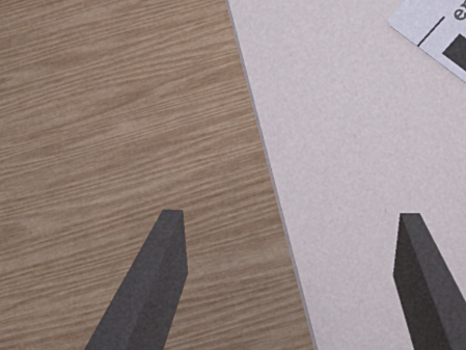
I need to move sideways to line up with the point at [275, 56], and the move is 1 centimeter to the left.
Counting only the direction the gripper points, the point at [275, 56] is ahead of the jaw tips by 12 centimeters.
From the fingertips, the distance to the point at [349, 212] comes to 8 centimeters.
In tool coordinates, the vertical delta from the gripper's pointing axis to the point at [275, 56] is 3 centimeters up.
